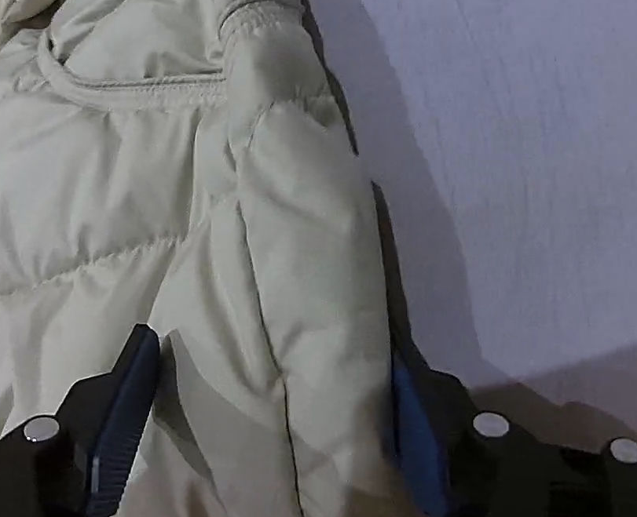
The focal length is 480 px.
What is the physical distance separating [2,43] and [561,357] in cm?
31.6

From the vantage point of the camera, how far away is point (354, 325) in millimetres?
103

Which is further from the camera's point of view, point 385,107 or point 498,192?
point 385,107

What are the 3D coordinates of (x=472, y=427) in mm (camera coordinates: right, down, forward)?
(28, 30, 79)

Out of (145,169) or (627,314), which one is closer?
(627,314)

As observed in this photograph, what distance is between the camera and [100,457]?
0.073 metres

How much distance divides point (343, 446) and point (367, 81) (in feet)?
0.352

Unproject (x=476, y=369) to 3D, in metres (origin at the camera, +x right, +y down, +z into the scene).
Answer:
(0.040, 0.028, 0.115)

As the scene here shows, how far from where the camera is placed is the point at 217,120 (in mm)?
136

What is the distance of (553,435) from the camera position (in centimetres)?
10.2

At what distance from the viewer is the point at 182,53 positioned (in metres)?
0.149

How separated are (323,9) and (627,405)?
0.159m

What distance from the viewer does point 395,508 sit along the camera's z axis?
9.8 centimetres

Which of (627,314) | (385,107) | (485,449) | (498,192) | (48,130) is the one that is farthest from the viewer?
(48,130)

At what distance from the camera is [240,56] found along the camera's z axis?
0.388 feet

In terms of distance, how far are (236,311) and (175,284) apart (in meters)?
0.024

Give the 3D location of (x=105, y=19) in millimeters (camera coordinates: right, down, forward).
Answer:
(-87, -99, 168)

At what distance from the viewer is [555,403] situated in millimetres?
104

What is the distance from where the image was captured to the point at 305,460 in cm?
9.9

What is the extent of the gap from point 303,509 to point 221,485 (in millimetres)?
20

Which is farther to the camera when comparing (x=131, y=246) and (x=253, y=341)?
(x=131, y=246)

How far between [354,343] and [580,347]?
0.183 ft

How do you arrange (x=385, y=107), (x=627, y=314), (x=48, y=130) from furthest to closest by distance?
(x=48, y=130)
(x=385, y=107)
(x=627, y=314)
